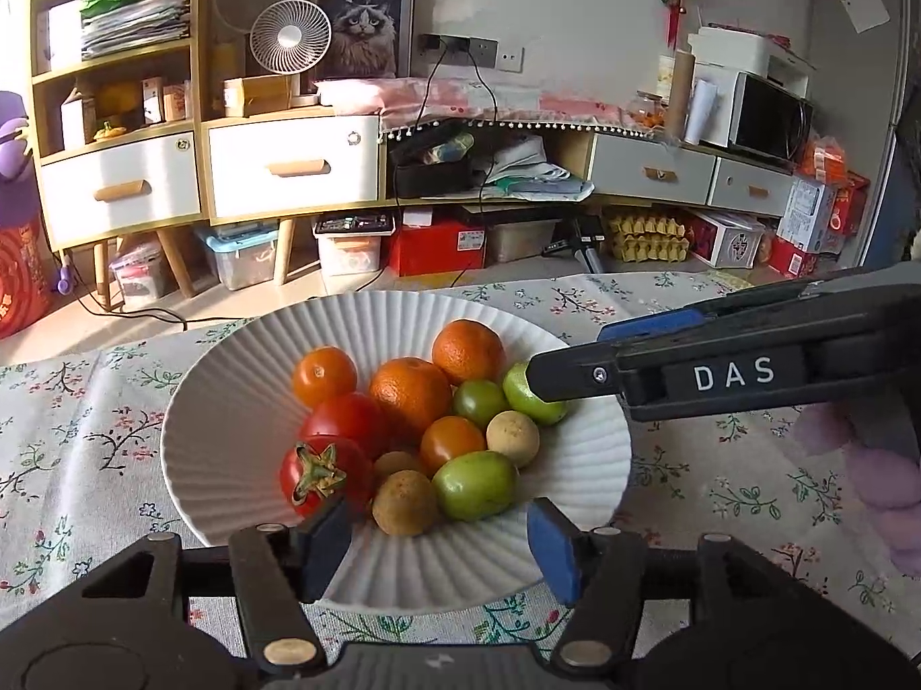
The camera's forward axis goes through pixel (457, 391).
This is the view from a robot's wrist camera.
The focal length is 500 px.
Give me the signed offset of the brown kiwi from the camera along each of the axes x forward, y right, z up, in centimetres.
(17.8, -1.2, -4.0)

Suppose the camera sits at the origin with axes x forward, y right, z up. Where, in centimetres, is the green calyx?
(16.9, -4.1, -2.9)

